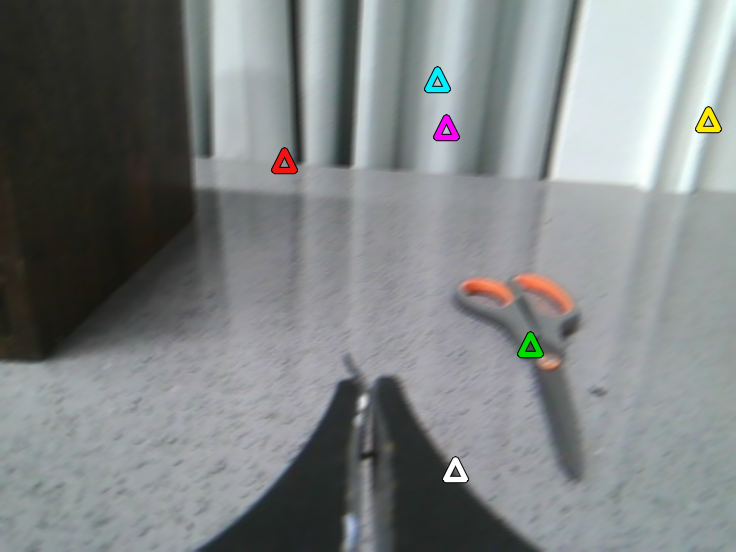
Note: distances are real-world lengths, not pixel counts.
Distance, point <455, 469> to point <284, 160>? ~58.4 centimetres
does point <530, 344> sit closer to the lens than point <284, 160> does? yes
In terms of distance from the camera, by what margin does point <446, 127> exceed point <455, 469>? ~49.5 centimetres
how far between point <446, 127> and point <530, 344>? ~46.6 centimetres
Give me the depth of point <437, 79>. ~71.5 centimetres
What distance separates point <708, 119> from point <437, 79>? ~32.4 centimetres
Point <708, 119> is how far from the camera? ~67.1 centimetres
